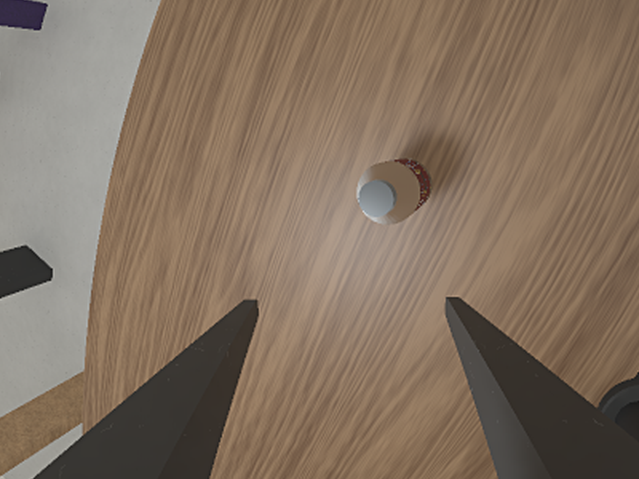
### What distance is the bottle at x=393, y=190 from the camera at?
36 centimetres

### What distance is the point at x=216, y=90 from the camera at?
54 centimetres

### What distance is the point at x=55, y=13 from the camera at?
181 centimetres

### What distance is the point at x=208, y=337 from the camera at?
12 centimetres

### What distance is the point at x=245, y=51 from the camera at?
52 centimetres

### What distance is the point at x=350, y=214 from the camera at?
51 centimetres

